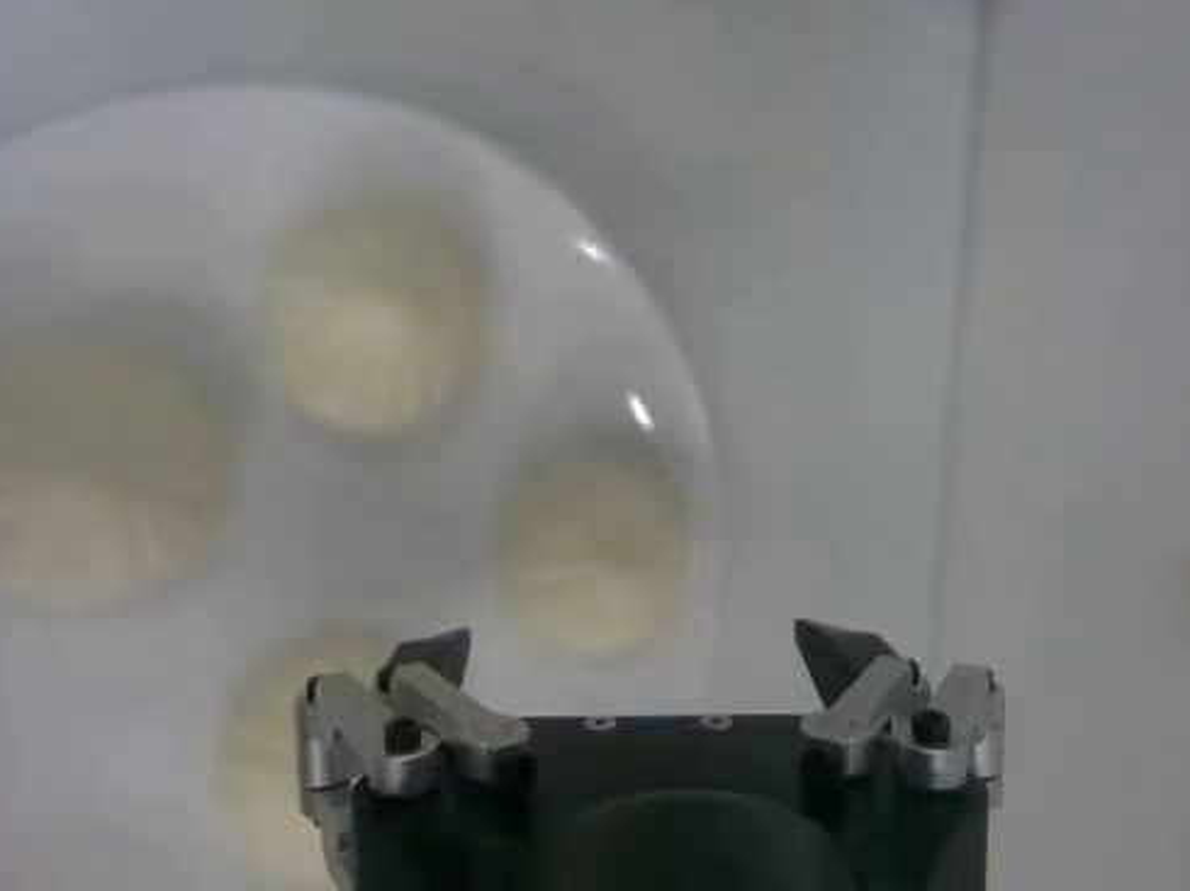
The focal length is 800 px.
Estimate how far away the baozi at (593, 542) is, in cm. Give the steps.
True size ~ 8.4 cm
Opposite edges: (593, 461), (593, 658)
Apparent size = 658 - 461 = 197 px
Depth = focal length * true size / apparent size = 800 * 8.4 / 197 = 34.1 cm
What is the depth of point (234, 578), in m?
0.275
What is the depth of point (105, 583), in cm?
25.5
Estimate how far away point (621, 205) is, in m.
0.357
